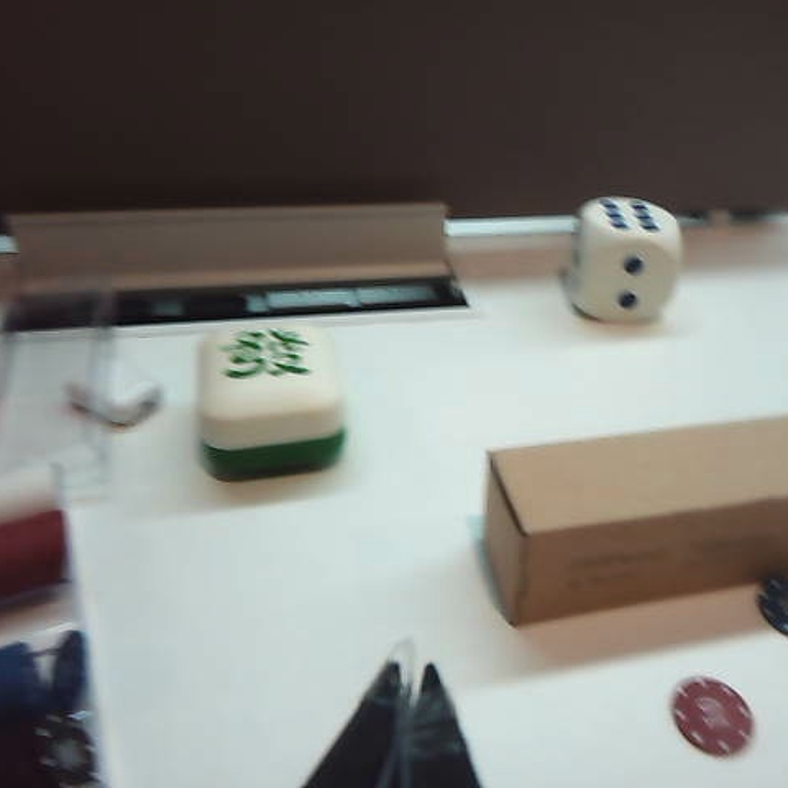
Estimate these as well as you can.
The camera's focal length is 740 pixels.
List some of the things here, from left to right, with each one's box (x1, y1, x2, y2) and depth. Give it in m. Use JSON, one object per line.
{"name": "dark blue poker chip", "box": [51, 630, 87, 714], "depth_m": 0.322}
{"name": "white die", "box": [566, 197, 681, 322], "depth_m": 0.619}
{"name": "red poker chip", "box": [671, 676, 754, 757], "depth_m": 0.360}

